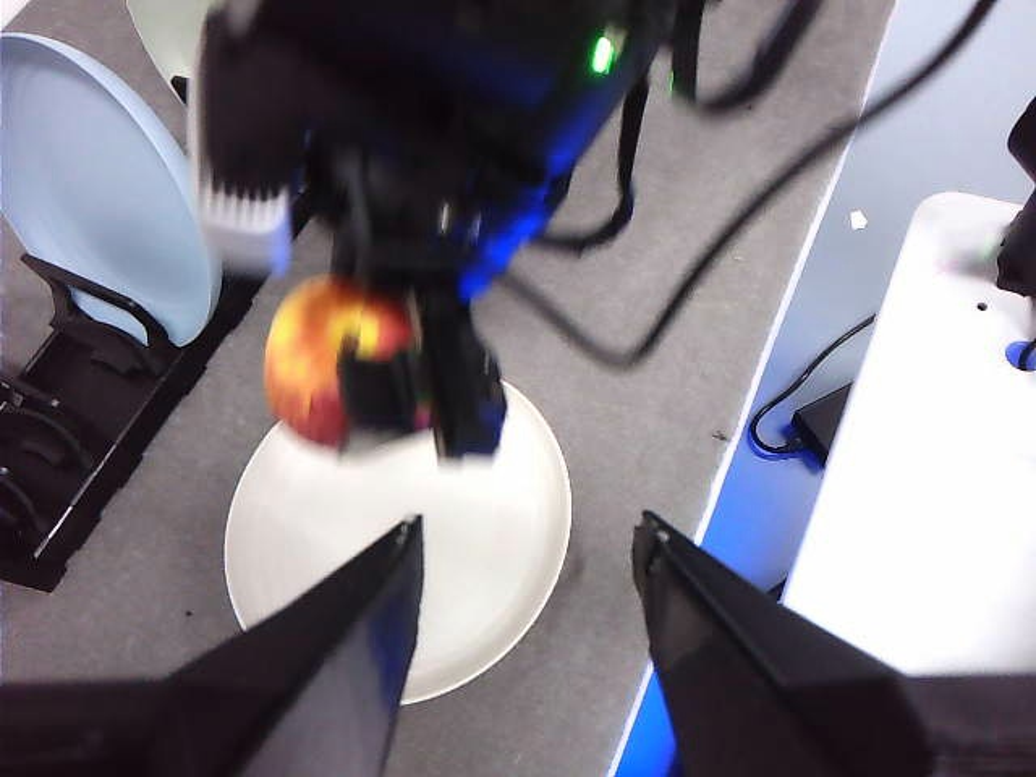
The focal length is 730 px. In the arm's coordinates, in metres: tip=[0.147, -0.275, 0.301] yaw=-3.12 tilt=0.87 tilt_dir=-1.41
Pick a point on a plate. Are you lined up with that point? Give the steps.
Plate: at (470, 559)
Where the gripper would land if lowered vertically: (634, 720)
Error right in the image: about -0.084 m
Error up in the image: about 0.083 m
Image right, in the arm's axes = (cos(yaw), sin(yaw)) = (cos(-3.12), sin(-3.12)) = (-1.000, -0.022)
Image up, in the arm's axes = (-sin(yaw), cos(yaw)) = (0.022, -1.000)
Move = error right * image right + error up * image up = -0.084 * (-1.000, -0.022) + 0.083 * (0.022, -1.000) = (0.086, -0.081) m
New position = tip + move = (0.147, -0.275) + (0.086, -0.081) = (0.233, -0.356) m
Length of the move = sqrt(0.086^2 + (-0.081)^2) = 0.118 m
Lined up (within 0.02 m)? 0.118 >= 0.02, so no
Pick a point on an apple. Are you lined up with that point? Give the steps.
Apple: at (324, 358)
Where the gripper would land if lowered vertically: (634, 720)
Error right in the image: about -0.077 m
Error up in the image: about 0.087 m
Image right, in the arm's axes = (cos(yaw), sin(yaw)) = (cos(-3.12), sin(-3.12)) = (-1.000, -0.022)
Image up, in the arm's axes = (-sin(yaw), cos(yaw)) = (0.022, -1.000)
Move = error right * image right + error up * image up = -0.077 * (-1.000, -0.022) + 0.087 * (0.022, -1.000) = (0.079, -0.085) m
New position = tip + move = (0.147, -0.275) + (0.079, -0.085) = (0.226, -0.360) m
Length of the move = sqrt(0.079^2 + (-0.085)^2) = 0.116 m
Lined up (within 0.02 m)? 0.116 >= 0.02, so no
